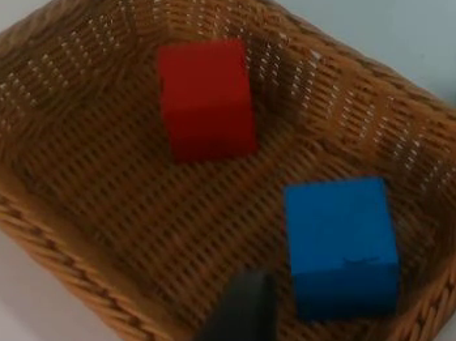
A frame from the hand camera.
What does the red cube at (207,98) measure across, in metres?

roughly 0.051 m

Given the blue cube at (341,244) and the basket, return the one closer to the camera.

the blue cube

